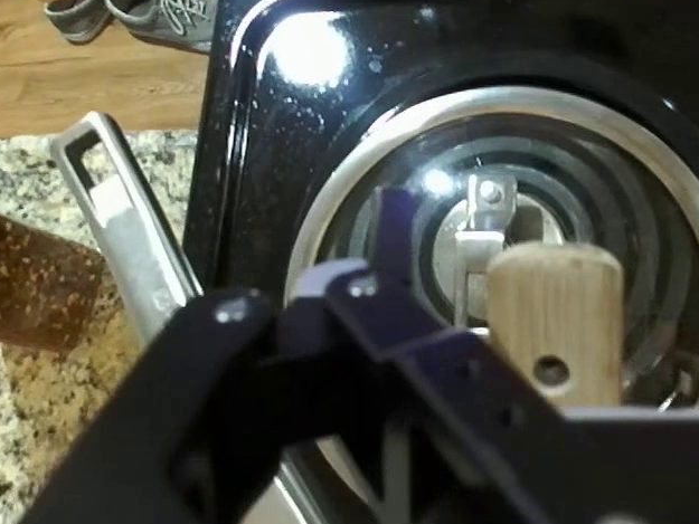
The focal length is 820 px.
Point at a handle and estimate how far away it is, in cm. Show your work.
Location: (115, 199)
Opposite edges: (97, 238), (159, 207)
Size in pixels = sqrt((159 - 97)^2 + (238 - 207)^2) = 69 px
Physical size: about 2.1 cm
Distance = focal length * physical size / size in pixels = 820 * 2.1 / 69 = 25.0 cm
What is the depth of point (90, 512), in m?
0.08
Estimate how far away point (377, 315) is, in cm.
11.0
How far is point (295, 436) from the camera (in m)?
0.12
